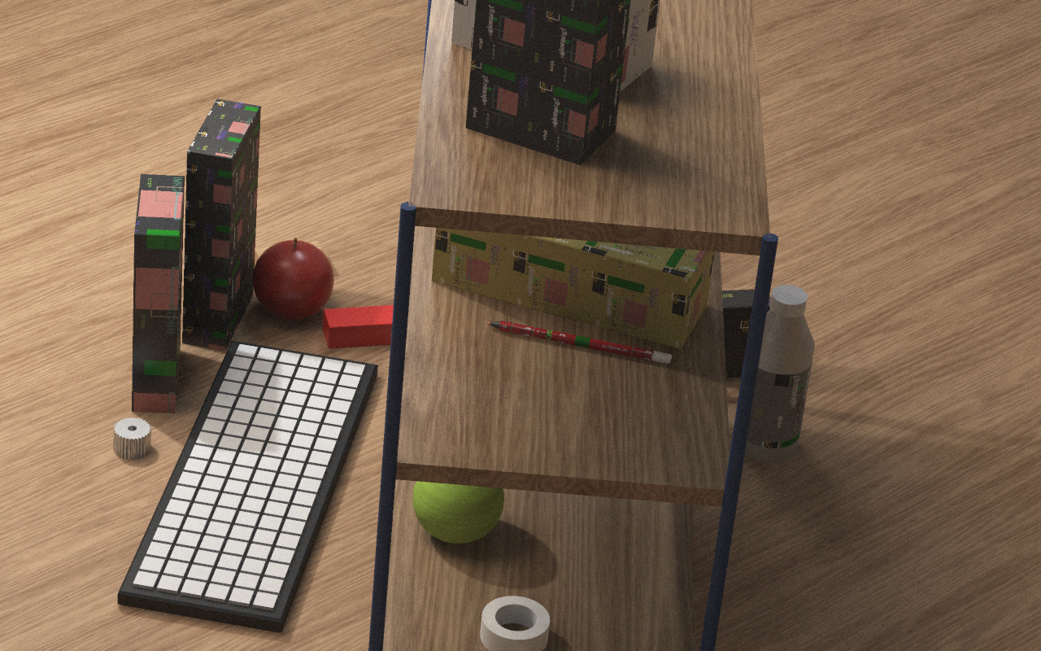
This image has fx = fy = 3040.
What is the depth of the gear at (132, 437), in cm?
252.1
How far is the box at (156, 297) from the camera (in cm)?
257.6
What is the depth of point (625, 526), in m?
2.463
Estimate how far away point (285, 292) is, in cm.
265.5
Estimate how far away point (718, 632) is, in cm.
238.4
